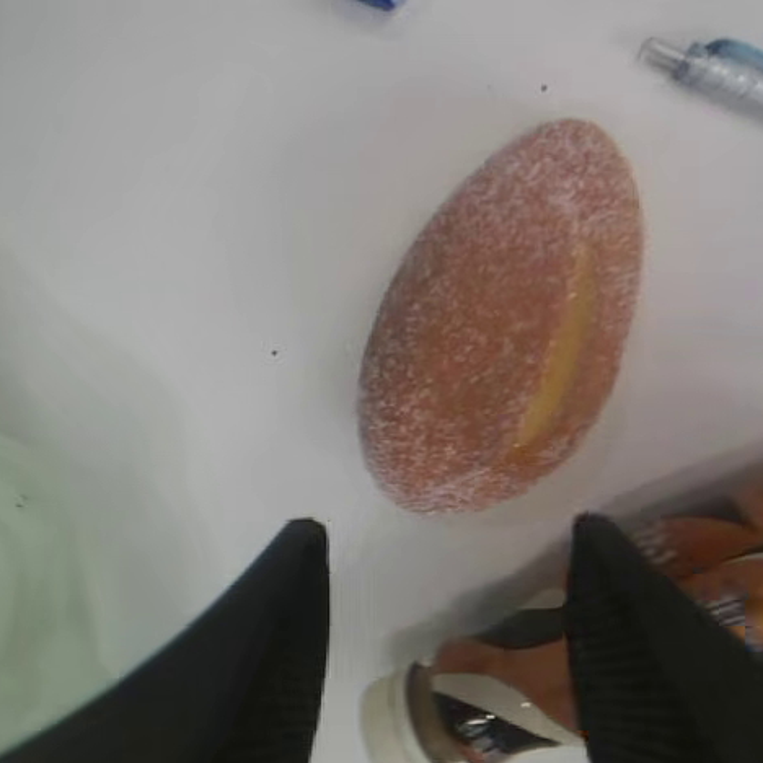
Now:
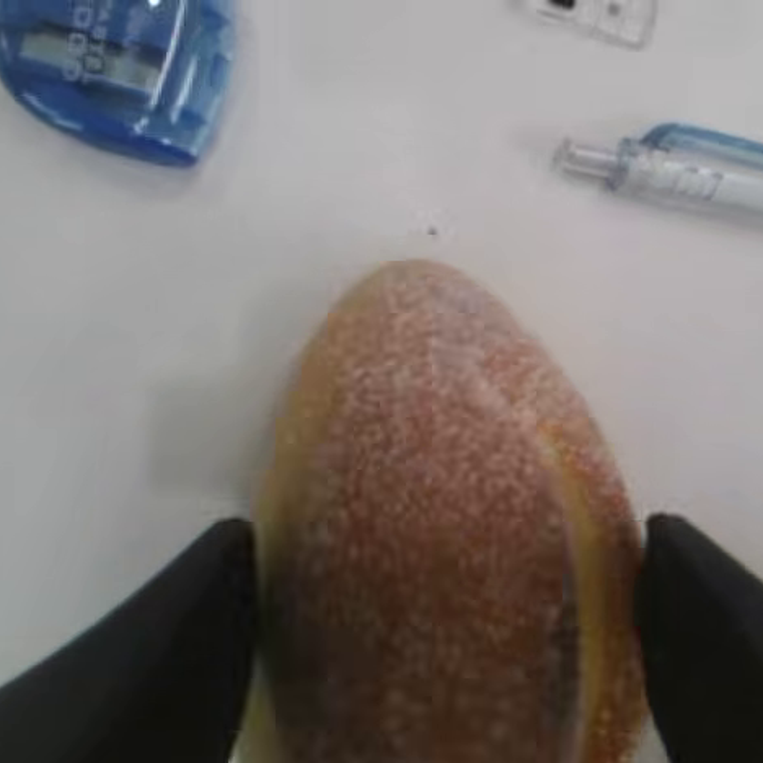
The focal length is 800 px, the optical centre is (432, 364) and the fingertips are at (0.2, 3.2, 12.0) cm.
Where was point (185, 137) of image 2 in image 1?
out of view
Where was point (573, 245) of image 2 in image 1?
[641, 114]
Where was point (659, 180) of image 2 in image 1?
[711, 76]
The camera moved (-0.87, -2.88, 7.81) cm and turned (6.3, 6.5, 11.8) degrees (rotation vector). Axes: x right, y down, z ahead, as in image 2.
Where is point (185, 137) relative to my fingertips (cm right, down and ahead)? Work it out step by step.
In image 1: out of view, so can't triangulate
Depth by eye ≈ 14.9 cm
Right of the camera = (x - centre x) * depth / focal length = (185 - 432) * 14.9 / 800 = -4.6 cm
Down from the camera = (y - centre y) * depth / focal length = (137 - 364) * 14.9 / 800 = -4.2 cm
Offset = (right, down, depth) - fingertips = (-4.6, -4.2, 14.9) - (0.2, 3.2, 12.0) = (-4.8, -7.4, 2.9) cm
Between the fingers? no
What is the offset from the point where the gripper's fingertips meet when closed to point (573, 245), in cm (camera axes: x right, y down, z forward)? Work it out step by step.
In image 1: (641, 114)
Lens distortion: small
Without the rotation = (641, 114) rotated by (-6.3, -6.5, -11.8) degrees = (499, 185)
Shift in x = 499 - 573 = -74 px
Pixels from centre = 499 - 432 = 67 px
Depth = (focal length * move right - pixels from centre * move ahead) / shift = (800 * (-0.87) - 67 * 7.81) / (-74) = (-696 - 523.27) / (-74) = -1219.27 / (-74) = 16.5 cm
Right of the camera = (x - centre x) * depth / focal length = (573 - 432) * 16.5 / 800 = 2.9 cm
Down from the camera = (y - centre y) * depth / focal length = (245 - 364) * 16.5 / 800 = -2.5 cm
Offset = (right, down, depth) - fingertips = (2.9, -2.5, 16.5) - (0.2, 3.2, 12.0) = (2.7, -5.7, 4.5) cm
Between the fingers? no
